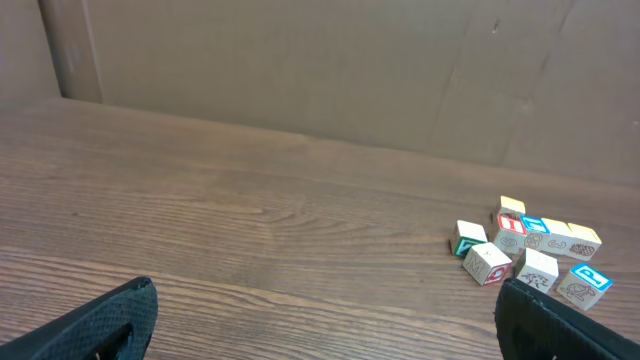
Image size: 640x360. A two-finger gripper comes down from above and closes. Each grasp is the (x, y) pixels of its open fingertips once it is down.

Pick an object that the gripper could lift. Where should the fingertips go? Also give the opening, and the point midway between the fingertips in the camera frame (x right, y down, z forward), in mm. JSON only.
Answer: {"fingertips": [[559, 270], [612, 315]], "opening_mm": 58, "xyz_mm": [278, 117, 340]}

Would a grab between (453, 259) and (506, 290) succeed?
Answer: Yes

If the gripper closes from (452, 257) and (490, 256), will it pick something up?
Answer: Yes

